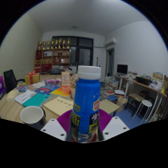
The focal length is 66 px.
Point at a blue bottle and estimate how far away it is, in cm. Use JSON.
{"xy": [86, 105], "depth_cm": 8.8}
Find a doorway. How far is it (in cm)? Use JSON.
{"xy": [82, 52], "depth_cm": 337.2}
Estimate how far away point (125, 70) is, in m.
2.10
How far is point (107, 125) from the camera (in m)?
0.07
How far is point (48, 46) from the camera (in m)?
2.51
